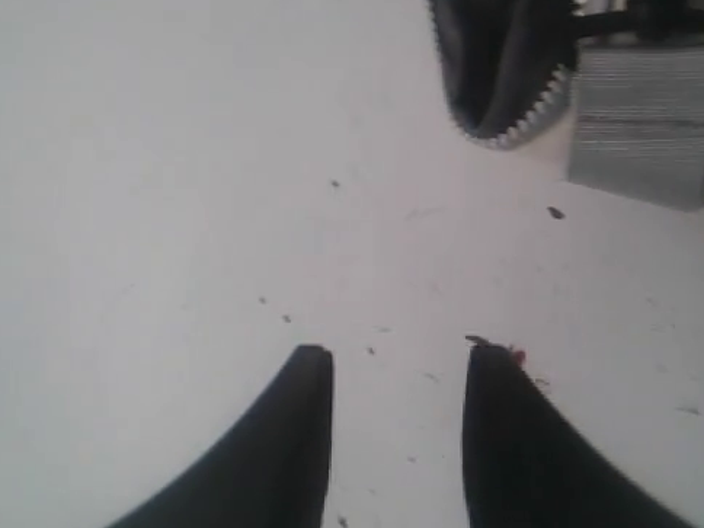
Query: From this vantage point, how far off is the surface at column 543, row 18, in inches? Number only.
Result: 7.3
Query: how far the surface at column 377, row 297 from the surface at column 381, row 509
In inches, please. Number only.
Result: 3.0
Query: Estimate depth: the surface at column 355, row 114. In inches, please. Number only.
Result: 9.7
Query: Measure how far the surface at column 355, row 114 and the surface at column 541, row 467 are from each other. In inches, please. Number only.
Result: 7.1
